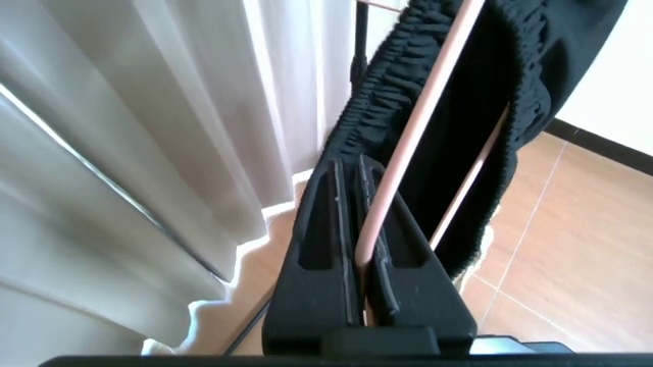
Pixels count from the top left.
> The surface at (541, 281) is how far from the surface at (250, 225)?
42.9 inches
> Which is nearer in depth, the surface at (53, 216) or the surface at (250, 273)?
the surface at (53, 216)
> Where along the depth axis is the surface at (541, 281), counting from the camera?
47.9 inches
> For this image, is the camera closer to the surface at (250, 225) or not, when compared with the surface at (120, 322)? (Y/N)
N
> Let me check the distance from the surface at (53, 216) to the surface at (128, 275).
10.4 inches
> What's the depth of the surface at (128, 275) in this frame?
29.7 inches
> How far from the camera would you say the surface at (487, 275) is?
49.1 inches
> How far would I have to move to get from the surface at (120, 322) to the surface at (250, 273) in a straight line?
20.9 inches
